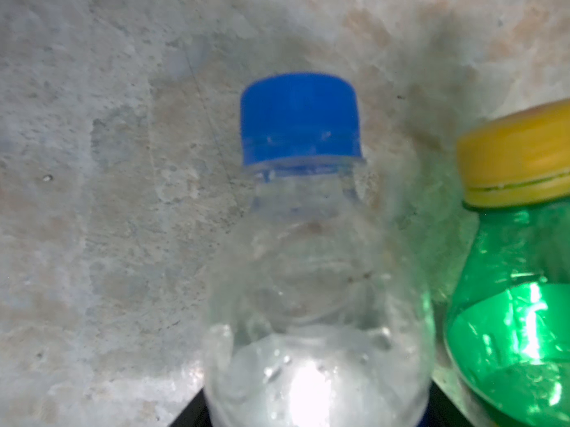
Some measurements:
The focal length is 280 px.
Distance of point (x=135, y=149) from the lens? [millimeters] 99 millimetres from the camera.
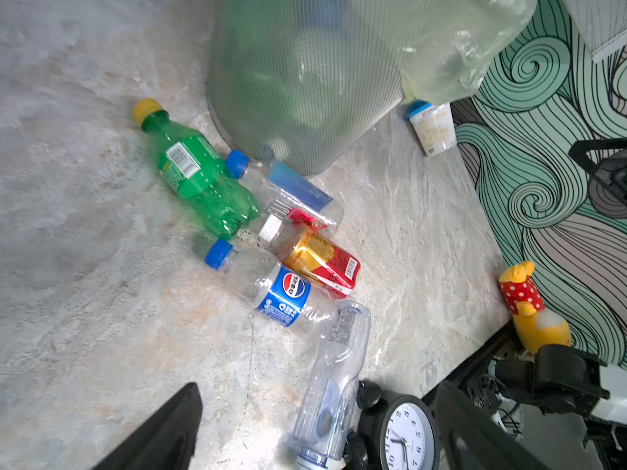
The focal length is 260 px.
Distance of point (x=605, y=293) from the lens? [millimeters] 579 millimetres from the camera.
